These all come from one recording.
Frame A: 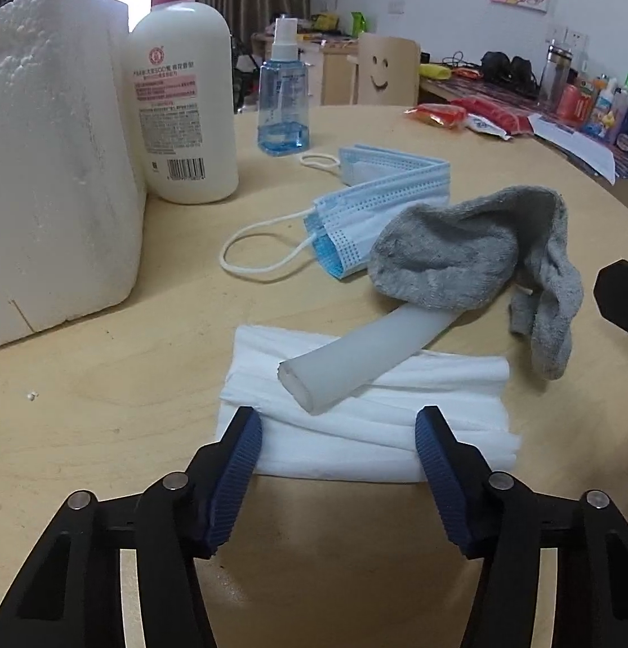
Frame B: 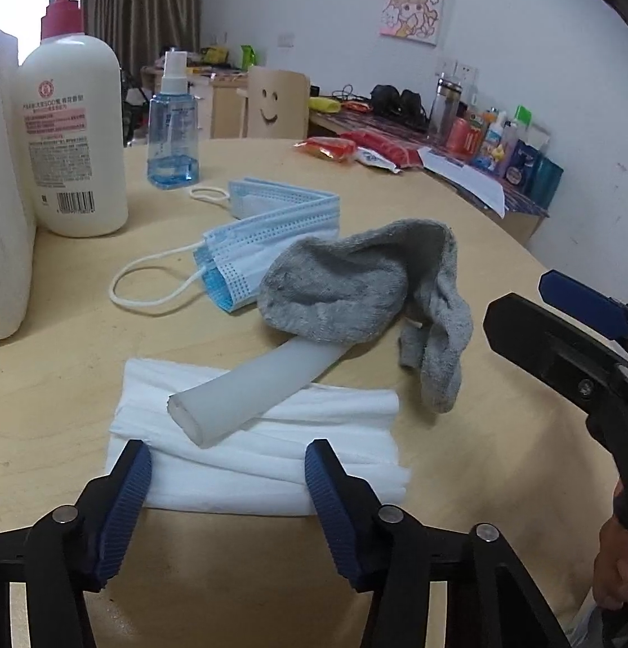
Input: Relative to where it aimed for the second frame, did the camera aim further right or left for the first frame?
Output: left
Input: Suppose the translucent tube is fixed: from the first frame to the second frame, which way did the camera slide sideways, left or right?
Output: right
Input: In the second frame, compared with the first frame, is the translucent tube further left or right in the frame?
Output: left
